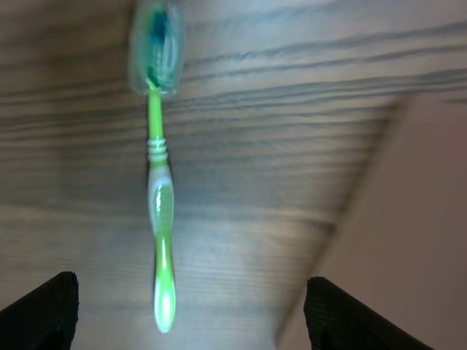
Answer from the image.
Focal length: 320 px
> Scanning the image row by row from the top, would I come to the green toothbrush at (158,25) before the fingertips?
yes
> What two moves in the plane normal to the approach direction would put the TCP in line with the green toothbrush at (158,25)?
0.6 inches left and 2.8 inches up
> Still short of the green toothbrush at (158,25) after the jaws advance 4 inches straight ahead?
no
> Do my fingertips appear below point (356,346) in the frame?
no
